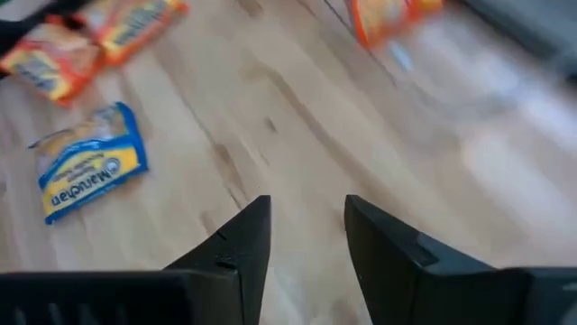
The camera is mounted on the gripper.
**When you look at this picture and think about how far things are from the camera, which would you say is nearer, the point at (191, 122) or the point at (429, 156)? Answer in a sentence.**
Between the point at (191, 122) and the point at (429, 156), the one that comes first in depth is the point at (429, 156).

**Determine the distance from the point at (429, 156) to the point at (191, 122). Round it. Answer in a sentence.**
The distance of the point at (429, 156) from the point at (191, 122) is about 29 cm.

**distance from camera to the point at (144, 192)? Round it. Answer in a sentence.**
The depth of the point at (144, 192) is 36 cm.

**Estimate the true distance between the point at (298, 239) and the point at (492, 204). Round it. Answer in a sentence.**
A straight line from the point at (298, 239) to the point at (492, 204) would be 19 cm long.

**Give the 3D distance separating the point at (526, 215) and the point at (144, 192). Round it. Answer in a sentence.**
The point at (526, 215) and the point at (144, 192) sit about 41 cm from each other.

**does the camera sit more than 50 cm from the point at (526, 215)
Return a boolean.**
False

**Work out how far the point at (414, 134) is from the camera's viewpoint. Round it. Answer in a sentence.**
From the viewpoint of this photo, the point at (414, 134) is 32 cm away.

**Can you tell how far the point at (298, 239) is from the camera? Round it. Answer in a sentence.**
The distance from the camera to the point at (298, 239) is 30 cm.

